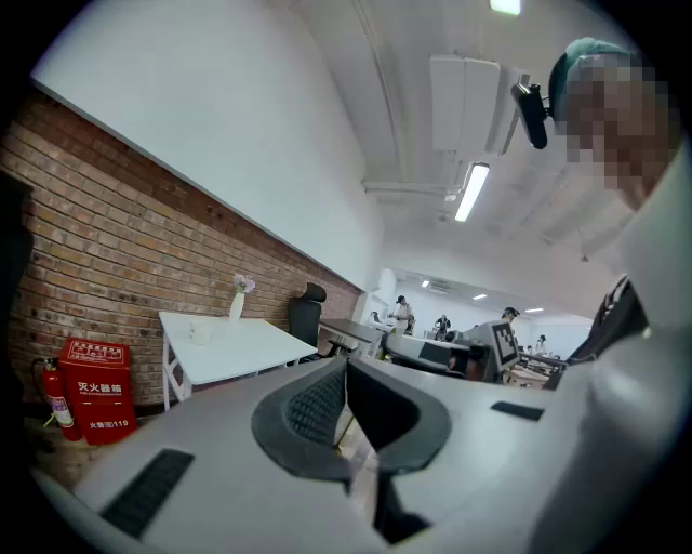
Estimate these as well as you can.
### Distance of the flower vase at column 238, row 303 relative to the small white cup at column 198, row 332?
433 mm.

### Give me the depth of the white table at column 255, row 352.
755 mm.

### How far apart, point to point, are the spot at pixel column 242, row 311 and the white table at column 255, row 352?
530 mm.

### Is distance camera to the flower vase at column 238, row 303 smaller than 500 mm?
No.

